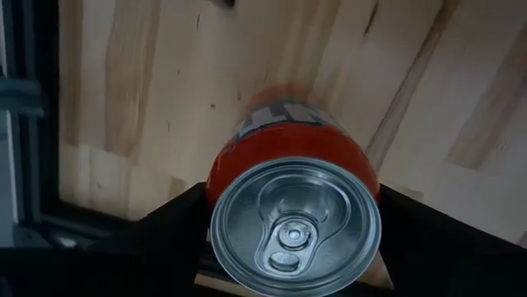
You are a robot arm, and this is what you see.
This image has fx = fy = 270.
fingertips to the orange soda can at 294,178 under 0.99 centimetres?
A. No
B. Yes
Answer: A. No
